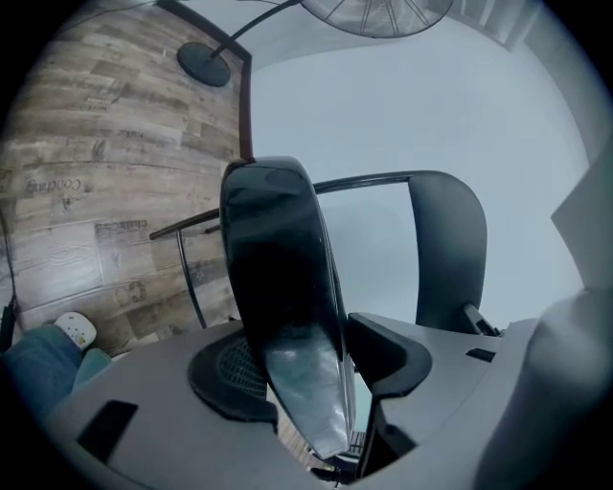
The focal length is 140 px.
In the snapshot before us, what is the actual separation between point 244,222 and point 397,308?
0.70m

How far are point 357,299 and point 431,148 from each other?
2.313 ft

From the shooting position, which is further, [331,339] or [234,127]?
[234,127]

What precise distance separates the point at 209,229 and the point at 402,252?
0.82 m

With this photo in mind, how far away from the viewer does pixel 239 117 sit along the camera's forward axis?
729 mm

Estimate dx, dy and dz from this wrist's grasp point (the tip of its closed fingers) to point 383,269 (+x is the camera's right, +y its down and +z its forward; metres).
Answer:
(0.297, 0.050, 0.444)

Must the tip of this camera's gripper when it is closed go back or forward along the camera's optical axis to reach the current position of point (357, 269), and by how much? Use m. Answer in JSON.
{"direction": "forward", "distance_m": 0.486}

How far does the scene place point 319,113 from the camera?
0.55m

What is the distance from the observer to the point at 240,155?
757 mm

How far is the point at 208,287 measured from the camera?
1.755 ft

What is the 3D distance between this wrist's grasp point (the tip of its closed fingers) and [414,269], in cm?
57.3

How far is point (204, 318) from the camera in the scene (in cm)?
49.2

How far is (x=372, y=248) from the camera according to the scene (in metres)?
0.56

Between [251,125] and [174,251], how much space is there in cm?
81.6

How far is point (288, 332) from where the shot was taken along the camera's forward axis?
0.06 metres

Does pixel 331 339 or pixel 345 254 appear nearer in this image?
pixel 331 339

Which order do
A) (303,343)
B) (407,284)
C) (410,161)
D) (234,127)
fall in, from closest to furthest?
(303,343)
(410,161)
(407,284)
(234,127)

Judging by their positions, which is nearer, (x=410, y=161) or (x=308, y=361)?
(x=308, y=361)

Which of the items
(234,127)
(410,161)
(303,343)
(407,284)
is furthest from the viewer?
(234,127)

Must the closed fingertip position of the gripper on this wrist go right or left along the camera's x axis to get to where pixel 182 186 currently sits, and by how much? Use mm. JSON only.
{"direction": "left", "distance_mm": 534}

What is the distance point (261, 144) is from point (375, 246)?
0.79m

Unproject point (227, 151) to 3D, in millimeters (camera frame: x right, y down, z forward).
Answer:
(-462, -525, 674)

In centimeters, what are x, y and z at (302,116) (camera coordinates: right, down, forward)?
(-3.6, -64.1, 58.4)

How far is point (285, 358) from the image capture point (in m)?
0.06

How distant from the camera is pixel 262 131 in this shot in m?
0.68

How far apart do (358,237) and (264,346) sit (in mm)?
569

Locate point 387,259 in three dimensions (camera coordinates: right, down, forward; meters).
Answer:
(0.316, 0.063, 0.543)
